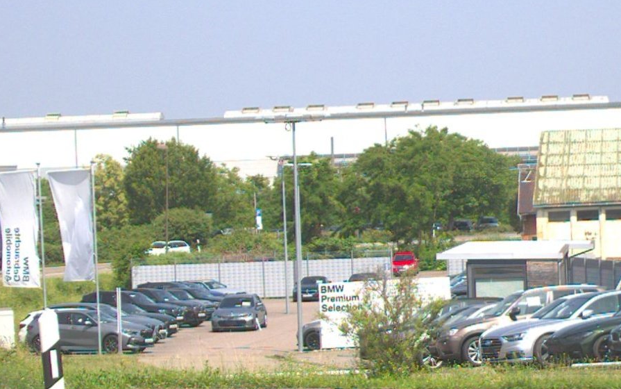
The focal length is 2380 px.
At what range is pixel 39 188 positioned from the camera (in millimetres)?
74493

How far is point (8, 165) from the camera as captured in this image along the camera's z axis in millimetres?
73906

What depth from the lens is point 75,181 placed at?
2943 inches

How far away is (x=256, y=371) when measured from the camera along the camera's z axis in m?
29.4

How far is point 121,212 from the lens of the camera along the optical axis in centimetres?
7409

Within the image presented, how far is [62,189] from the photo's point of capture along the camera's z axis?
74.1m
